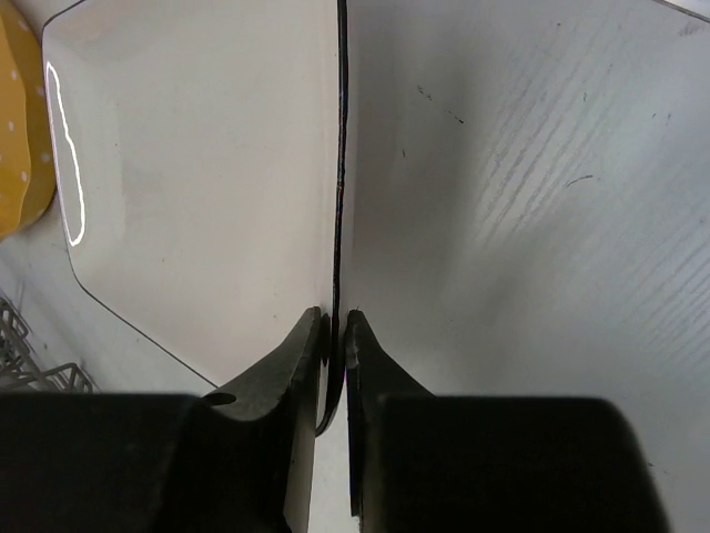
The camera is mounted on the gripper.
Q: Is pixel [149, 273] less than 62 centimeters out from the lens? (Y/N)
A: Y
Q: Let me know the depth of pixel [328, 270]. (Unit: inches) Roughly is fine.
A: roughly 8 inches
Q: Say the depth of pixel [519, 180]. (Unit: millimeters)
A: roughly 154 millimeters
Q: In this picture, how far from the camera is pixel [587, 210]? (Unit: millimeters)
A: roughly 145 millimeters
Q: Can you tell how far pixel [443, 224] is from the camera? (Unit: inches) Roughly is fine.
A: roughly 7 inches
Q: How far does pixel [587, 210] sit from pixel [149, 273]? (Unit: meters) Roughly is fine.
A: roughly 0.24 meters
